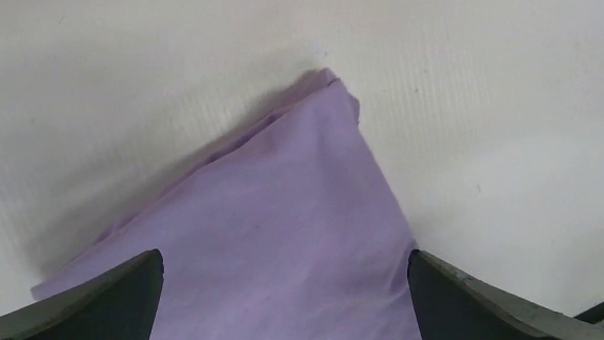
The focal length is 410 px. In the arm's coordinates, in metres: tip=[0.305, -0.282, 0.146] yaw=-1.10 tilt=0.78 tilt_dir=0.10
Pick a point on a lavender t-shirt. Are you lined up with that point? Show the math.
Lavender t-shirt: pixel (266, 311)
Where the gripper would land, going straight down: (217, 206)
Error right in the image ≈ 0.033 m
Error up in the image ≈ -0.079 m
Image right, in the arm's axes = (cos(yaw), sin(yaw)) = (cos(-1.10), sin(-1.10)) = (0.454, -0.891)
Image up, in the arm's axes = (-sin(yaw), cos(yaw)) = (0.891, 0.454)
Move = error right · image right + error up · image up = 0.033 · (0.454, -0.891) + (-0.079) · (0.891, 0.454) = (-0.055, -0.065) m
Goal = tip + move = (0.305, -0.282) + (-0.055, -0.065) = (0.250, -0.347) m
Distance to move = √((-0.055)² + (-0.065)²) = 0.085 m
Lined up (within 0.02 m)? 0.085 ≥ 0.02, so no
